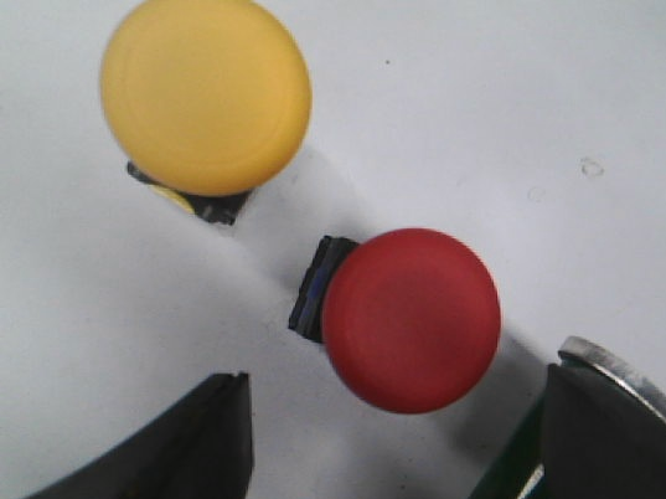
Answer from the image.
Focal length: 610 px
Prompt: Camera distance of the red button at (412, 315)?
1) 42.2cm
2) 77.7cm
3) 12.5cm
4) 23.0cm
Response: 3

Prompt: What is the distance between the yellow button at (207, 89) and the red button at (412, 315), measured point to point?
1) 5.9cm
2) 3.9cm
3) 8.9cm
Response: 1

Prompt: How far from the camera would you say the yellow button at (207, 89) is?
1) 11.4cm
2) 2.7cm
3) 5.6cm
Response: 1

